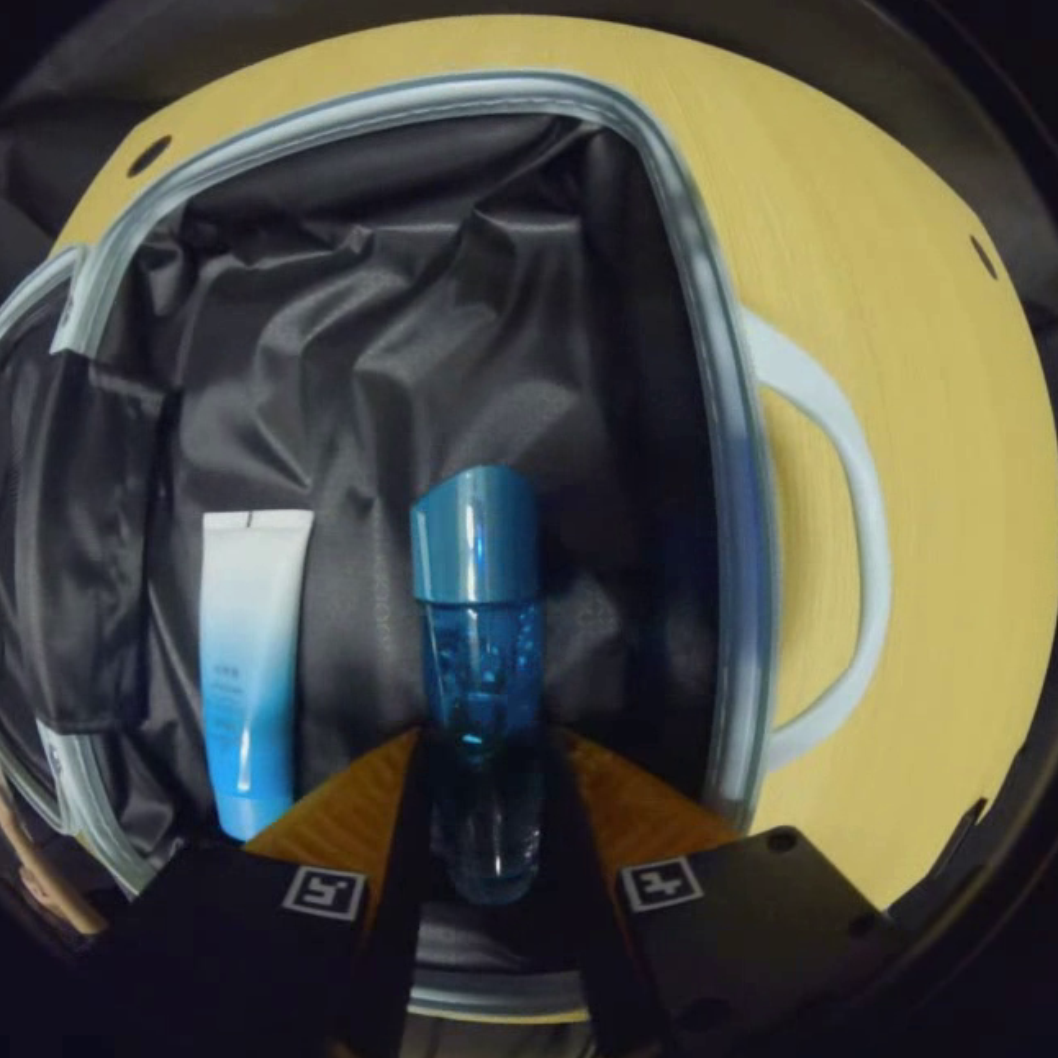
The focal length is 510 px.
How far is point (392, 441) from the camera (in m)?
0.172
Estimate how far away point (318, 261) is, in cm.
18.3
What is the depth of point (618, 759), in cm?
11.7
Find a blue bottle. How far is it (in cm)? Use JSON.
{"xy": [477, 516], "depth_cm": 12.3}
